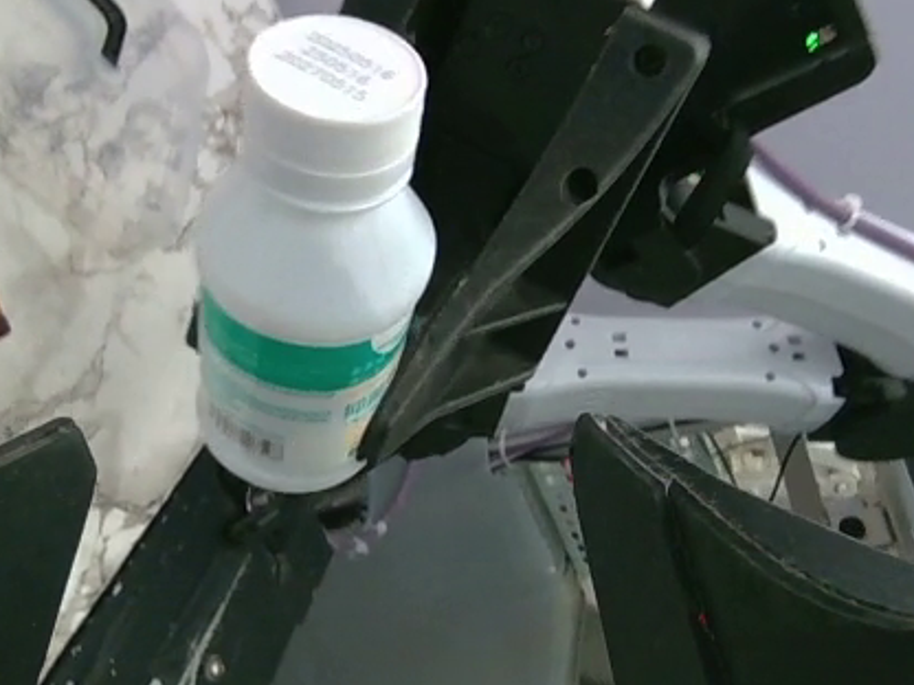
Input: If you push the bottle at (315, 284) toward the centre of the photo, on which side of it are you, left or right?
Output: Left
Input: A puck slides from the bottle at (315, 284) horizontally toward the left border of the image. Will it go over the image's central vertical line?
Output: No
